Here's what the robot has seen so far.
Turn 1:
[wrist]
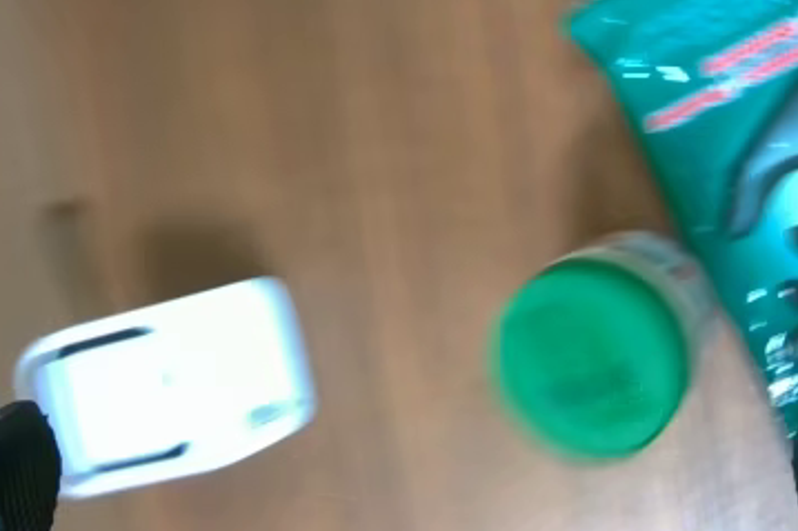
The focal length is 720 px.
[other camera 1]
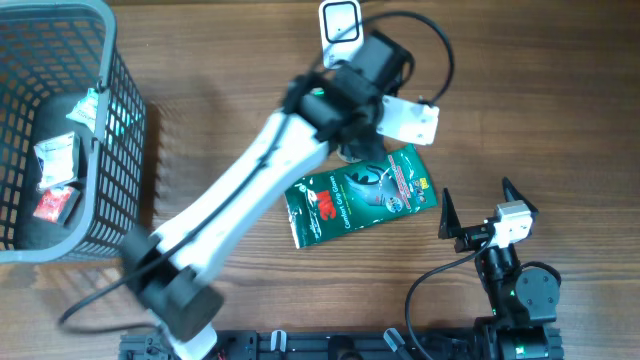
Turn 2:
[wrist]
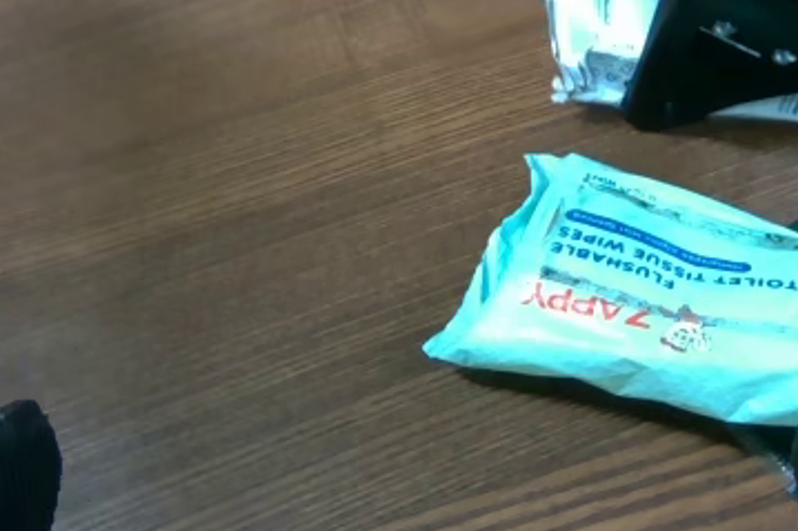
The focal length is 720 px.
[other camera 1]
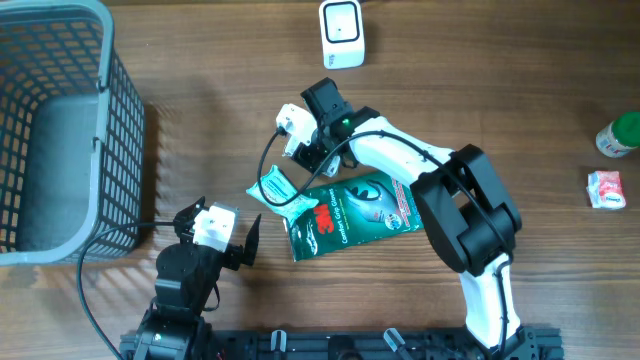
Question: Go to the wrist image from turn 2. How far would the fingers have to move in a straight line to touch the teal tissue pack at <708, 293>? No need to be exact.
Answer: 4 inches

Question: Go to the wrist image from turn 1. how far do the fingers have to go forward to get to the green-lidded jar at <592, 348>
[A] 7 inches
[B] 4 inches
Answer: [B]

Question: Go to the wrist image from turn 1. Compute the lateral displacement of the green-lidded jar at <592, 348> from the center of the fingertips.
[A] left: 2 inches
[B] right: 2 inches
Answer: [B]

